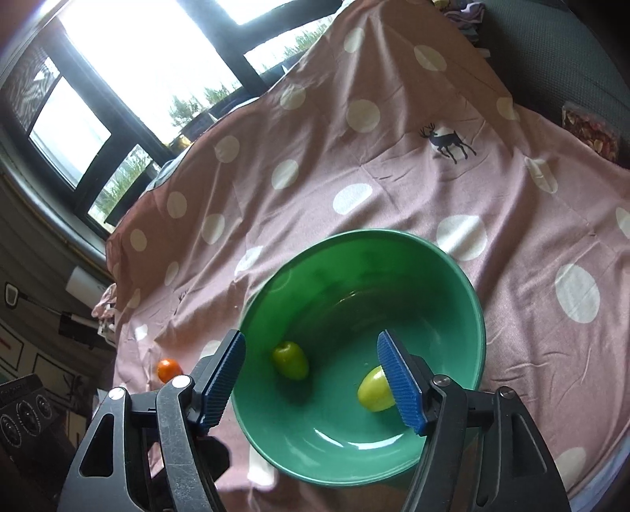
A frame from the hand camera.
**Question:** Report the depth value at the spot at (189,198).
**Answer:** Estimated at 0.547m.

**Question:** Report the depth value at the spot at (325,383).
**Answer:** Estimated at 0.224m.

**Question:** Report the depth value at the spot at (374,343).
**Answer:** Estimated at 0.226m.

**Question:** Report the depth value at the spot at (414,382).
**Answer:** Estimated at 0.075m.

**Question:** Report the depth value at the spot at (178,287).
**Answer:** Estimated at 0.514m.

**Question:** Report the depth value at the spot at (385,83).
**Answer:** Estimated at 0.342m.

